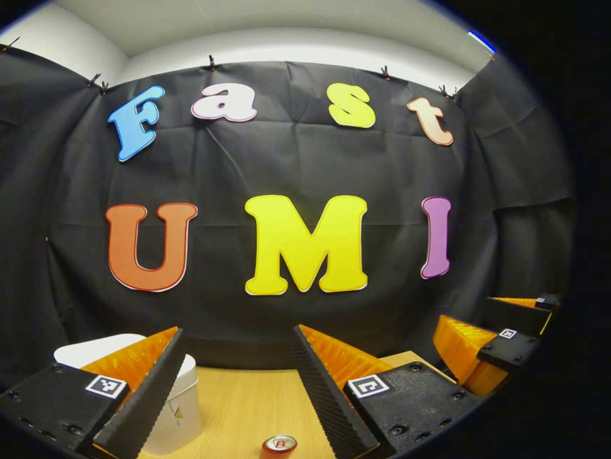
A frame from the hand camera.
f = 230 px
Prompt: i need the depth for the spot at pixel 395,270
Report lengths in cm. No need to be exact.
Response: 64 cm or so.

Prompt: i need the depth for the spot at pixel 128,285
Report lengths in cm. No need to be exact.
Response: 49 cm or so.

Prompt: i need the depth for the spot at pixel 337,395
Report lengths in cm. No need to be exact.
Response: 7 cm or so.

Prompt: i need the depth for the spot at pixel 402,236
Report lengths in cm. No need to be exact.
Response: 66 cm or so.

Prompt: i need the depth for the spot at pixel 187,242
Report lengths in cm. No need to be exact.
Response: 54 cm or so.

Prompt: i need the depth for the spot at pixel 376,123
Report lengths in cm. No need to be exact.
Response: 72 cm or so.

